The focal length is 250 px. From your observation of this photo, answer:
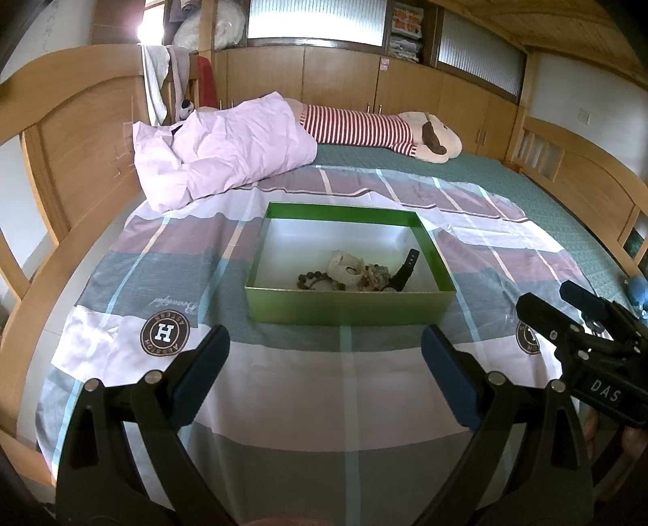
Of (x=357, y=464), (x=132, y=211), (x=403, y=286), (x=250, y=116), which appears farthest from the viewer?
(x=250, y=116)

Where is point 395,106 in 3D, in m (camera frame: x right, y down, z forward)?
(0.382, -0.810, 1.122)

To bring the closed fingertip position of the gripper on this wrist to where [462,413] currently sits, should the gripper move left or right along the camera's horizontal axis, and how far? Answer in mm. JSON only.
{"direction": "right", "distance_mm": 49}

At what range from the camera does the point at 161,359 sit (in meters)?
0.253

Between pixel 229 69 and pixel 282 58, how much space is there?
268 millimetres

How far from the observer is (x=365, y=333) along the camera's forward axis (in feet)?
1.061

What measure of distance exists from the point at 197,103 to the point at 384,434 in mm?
1267

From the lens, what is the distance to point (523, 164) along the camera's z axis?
46.93 inches

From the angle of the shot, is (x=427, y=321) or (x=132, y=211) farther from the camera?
(x=132, y=211)

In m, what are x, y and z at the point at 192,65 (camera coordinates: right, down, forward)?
(-0.544, -0.792, 0.687)

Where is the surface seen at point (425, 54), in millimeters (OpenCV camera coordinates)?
(611, -1230, 1039)

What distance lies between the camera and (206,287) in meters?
0.337

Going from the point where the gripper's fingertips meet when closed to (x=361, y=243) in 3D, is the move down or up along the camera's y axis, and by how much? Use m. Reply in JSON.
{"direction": "up", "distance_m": 0.060}

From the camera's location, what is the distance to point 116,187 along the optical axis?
43.1cm

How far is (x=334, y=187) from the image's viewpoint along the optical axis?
0.661 m

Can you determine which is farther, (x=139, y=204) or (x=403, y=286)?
(x=139, y=204)

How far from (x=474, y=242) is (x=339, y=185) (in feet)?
1.269

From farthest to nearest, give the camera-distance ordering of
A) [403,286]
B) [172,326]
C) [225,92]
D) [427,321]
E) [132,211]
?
[225,92] > [132,211] > [403,286] > [427,321] > [172,326]

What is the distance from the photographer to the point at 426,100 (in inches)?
43.18

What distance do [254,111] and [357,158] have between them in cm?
41.9

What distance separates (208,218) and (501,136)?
179.2 cm

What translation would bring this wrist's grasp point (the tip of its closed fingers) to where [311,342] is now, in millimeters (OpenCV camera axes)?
(-16, 75, 177)

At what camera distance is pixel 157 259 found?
39.0 cm

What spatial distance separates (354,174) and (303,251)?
404mm

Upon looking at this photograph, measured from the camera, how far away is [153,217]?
19.27 inches

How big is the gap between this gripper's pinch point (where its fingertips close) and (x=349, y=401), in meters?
0.179

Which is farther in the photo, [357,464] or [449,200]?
[449,200]
